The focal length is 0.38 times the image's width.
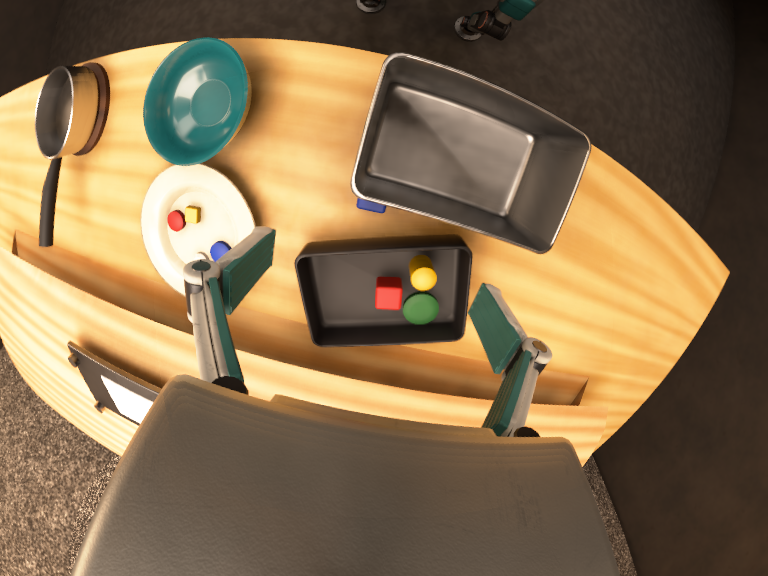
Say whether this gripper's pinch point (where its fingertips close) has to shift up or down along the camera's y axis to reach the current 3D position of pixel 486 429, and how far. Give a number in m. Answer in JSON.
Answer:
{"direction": "down", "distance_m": 0.042}

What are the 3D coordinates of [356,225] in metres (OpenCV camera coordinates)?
(-0.025, -0.056, 0.258)

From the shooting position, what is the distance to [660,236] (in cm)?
25.0

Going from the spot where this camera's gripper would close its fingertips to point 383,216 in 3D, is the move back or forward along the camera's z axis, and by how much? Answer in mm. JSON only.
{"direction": "forward", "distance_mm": 82}

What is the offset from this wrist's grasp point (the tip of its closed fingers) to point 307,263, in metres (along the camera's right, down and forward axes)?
(-0.068, -0.016, 0.096)

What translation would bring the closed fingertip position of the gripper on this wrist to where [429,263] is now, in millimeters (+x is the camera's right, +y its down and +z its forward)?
(44, -15, 82)

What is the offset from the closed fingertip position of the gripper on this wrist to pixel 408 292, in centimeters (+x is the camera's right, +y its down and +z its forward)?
(2.8, 1.1, 11.6)

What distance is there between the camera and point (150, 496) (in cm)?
2.5

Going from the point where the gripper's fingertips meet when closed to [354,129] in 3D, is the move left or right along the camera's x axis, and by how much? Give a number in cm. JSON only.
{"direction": "left", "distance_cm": 2.1}

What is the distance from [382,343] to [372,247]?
0.10 m

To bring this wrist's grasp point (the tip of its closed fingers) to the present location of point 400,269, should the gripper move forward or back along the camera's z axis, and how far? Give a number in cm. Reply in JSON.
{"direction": "forward", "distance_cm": 10.4}

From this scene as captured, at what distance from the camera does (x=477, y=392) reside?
1.177 ft

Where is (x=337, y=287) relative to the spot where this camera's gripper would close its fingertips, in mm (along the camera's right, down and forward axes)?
(-42, 6, 114)

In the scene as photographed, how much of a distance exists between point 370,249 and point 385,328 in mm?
100

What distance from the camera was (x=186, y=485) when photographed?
2.9 centimetres

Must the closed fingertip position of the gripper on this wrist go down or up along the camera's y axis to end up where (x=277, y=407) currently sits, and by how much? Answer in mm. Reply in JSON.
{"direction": "down", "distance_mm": 29}

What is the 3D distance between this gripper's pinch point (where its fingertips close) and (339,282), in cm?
11.8

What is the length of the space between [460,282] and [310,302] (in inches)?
5.69

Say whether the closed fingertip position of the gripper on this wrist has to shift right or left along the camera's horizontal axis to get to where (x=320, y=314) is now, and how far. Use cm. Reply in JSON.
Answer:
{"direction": "left", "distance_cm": 6.3}

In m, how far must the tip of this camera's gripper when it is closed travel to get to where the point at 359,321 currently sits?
0.14
